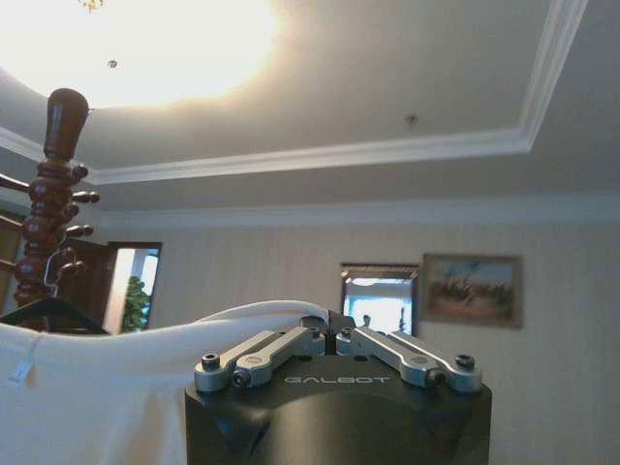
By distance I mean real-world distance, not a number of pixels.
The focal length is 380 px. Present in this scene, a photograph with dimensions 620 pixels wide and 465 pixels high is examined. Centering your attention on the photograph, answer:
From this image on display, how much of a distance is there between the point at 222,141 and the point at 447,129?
1682mm

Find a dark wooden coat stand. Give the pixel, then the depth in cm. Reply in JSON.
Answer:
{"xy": [54, 193], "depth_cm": 88.0}

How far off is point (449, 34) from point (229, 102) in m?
1.360

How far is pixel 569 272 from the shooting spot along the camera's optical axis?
3055mm

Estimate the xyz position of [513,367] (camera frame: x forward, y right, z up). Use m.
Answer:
(3.043, 1.687, -1.075)

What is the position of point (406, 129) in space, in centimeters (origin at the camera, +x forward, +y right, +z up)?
(259.1, 69.2, 72.2)

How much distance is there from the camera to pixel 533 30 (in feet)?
5.530

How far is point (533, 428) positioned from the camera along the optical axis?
2.905 m

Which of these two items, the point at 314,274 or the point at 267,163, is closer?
the point at 267,163

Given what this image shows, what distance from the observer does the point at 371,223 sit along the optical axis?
148.43 inches

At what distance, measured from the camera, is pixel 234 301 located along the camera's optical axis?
13.354ft

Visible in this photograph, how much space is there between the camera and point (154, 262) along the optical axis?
15.446ft

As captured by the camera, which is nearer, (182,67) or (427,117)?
(182,67)

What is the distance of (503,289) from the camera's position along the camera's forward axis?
10.502ft

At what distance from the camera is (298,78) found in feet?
7.102

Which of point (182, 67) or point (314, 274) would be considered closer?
point (182, 67)

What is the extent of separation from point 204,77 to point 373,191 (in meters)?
1.882

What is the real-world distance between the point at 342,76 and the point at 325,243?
203.8cm
